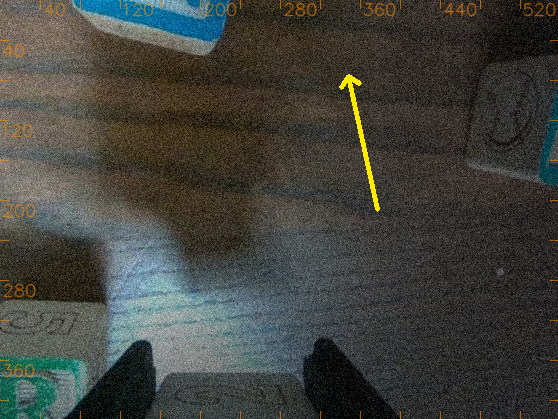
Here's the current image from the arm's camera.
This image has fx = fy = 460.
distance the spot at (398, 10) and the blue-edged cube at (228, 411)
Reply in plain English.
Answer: Around 4.4in, point to point.
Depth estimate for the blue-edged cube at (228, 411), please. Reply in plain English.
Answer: Estimated at 3.0in.
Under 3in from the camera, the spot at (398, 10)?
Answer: No
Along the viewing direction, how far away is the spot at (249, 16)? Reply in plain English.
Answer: Estimated at 4.7in.
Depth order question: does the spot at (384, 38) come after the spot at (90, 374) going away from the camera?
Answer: Yes
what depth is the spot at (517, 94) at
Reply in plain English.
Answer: It's roughly 4.9in from the lens.
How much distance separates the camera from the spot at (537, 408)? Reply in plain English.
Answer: About 6.8in.
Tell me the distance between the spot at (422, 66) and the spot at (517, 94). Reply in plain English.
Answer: Just about 1.0in.
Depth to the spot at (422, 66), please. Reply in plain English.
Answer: Approximately 5.3in.
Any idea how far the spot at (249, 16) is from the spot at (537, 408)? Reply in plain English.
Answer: Around 6.5in.
